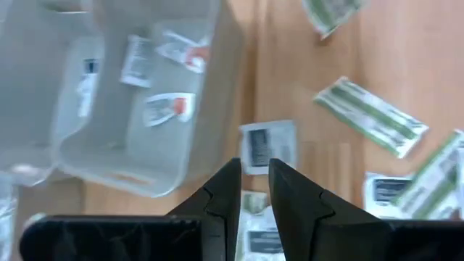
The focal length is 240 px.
### Which sideways error, right or left from the camera's view, does the green-and-white bandage strip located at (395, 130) have when the gripper is the reference?
[a] left [b] right
b

### Which of right or left would make the claim 'the green-and-white bandage strip isn't on the gripper's ___' a lie, judging by the camera view?
[a] left [b] right
b

